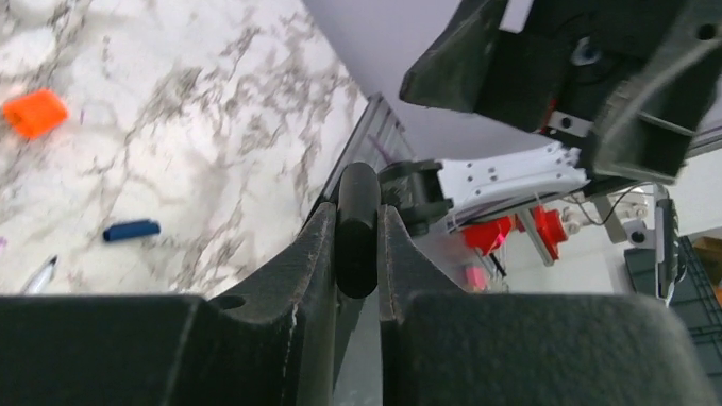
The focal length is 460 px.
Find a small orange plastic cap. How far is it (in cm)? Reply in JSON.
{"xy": [34, 113], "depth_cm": 31.9}
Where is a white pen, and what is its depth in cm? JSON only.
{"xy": [40, 278], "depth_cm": 29.4}
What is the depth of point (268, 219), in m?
0.50
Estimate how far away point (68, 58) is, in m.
0.37
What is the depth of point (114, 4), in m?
0.42
